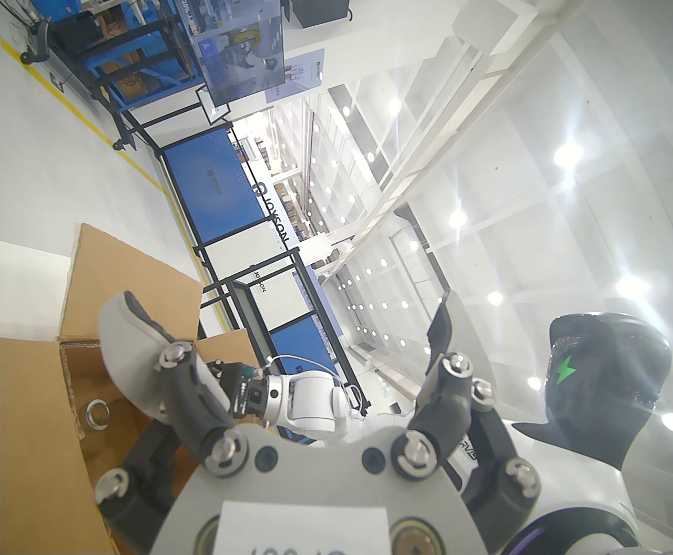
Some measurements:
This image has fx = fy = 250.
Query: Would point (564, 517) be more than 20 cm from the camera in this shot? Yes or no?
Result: Yes.
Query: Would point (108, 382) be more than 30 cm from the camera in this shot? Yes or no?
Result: Yes.
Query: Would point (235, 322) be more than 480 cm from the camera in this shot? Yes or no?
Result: No.
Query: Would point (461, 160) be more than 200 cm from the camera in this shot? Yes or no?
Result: Yes.
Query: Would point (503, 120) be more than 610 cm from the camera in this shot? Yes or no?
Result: No.
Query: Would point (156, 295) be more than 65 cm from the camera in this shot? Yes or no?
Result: No.
